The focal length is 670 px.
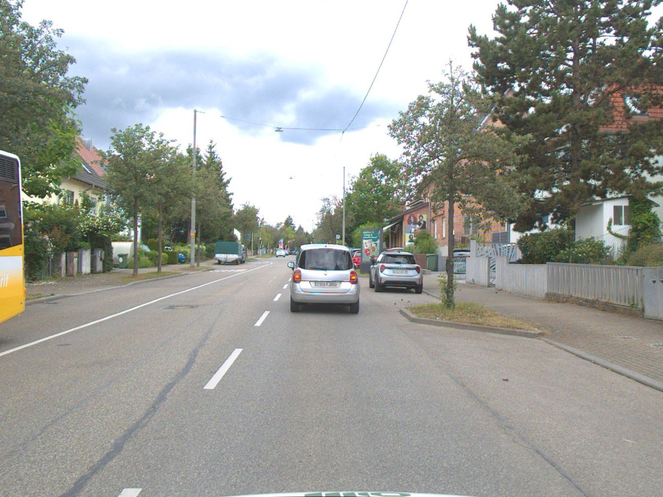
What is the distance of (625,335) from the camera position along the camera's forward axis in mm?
12102

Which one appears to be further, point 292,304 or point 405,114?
point 292,304

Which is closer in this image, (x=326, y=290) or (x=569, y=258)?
(x=326, y=290)

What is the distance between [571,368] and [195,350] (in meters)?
5.45

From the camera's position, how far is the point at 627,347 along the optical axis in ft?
35.5

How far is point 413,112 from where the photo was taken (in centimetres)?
1609

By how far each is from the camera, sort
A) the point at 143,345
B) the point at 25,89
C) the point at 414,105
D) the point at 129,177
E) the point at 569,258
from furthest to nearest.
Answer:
the point at 129,177
the point at 569,258
the point at 414,105
the point at 25,89
the point at 143,345

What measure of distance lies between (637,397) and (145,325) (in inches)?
363

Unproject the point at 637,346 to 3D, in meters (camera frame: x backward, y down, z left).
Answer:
(-10.94, 1.51, -4.97)

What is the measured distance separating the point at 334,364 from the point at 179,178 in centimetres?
2793

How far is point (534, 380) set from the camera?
839 cm

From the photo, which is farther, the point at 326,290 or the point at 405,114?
the point at 405,114

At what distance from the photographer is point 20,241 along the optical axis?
10.8m

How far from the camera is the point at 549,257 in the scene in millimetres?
20717

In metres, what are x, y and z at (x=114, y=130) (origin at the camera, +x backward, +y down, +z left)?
(-29.48, -4.98, 9.61)

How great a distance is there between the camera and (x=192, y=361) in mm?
9118

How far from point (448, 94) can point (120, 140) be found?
18961 mm

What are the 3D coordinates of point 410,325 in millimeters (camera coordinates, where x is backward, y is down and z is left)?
(-13877, 1526, -1624)

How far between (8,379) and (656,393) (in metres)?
7.57

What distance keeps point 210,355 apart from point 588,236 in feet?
47.0

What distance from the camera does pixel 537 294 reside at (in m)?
20.9

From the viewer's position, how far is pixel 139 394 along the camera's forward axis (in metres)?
7.02

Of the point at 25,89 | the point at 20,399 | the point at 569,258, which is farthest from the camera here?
the point at 569,258
